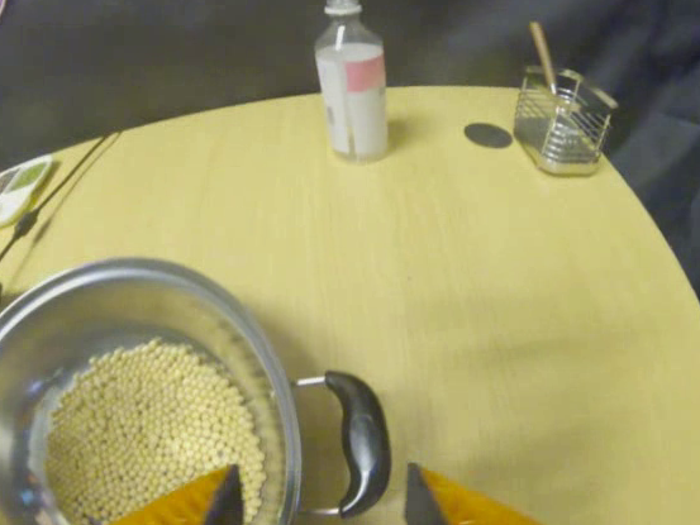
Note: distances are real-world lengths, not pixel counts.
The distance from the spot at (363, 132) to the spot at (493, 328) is 24.4 centimeters.
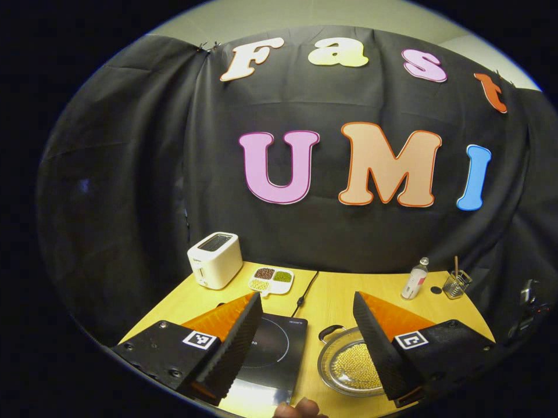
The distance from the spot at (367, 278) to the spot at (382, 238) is 19.5 centimeters.
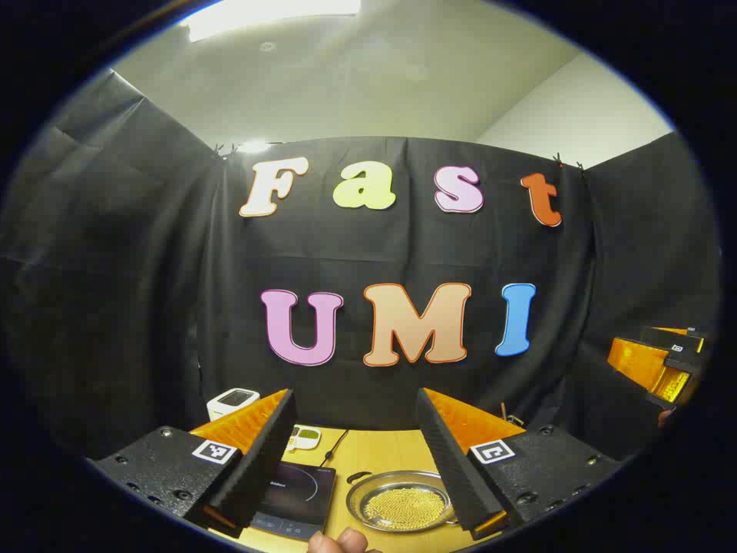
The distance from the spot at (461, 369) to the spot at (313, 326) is 54.0 centimeters.
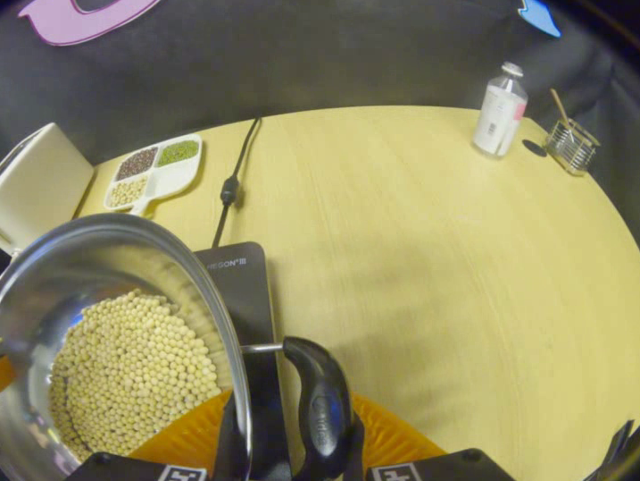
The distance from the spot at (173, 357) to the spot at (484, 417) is 27.3 centimeters.
